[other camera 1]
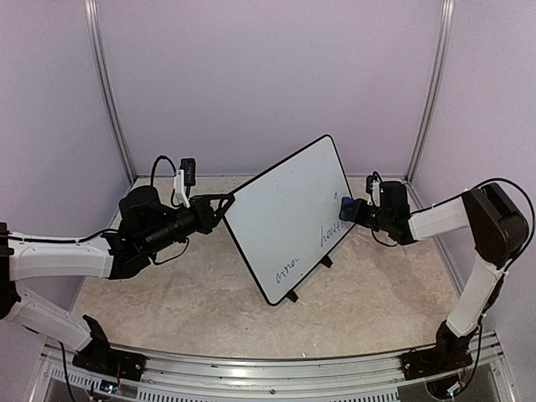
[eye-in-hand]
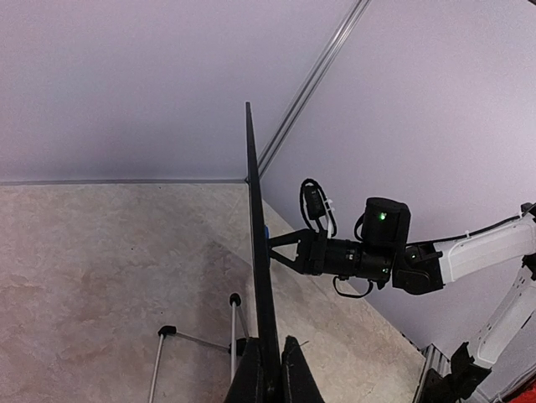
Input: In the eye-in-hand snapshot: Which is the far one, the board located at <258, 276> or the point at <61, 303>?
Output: the point at <61, 303>
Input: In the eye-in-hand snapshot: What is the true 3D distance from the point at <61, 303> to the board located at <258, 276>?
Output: 32.5 centimetres
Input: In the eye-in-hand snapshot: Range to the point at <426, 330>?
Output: 67.0 centimetres
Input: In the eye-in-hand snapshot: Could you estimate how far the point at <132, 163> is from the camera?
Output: 59.2 centimetres
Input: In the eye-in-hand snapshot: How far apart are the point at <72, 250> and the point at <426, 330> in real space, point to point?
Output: 82.4 centimetres
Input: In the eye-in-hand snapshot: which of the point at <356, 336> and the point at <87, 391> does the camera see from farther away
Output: the point at <356, 336>
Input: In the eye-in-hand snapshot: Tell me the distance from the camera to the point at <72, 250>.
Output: 36.4 centimetres
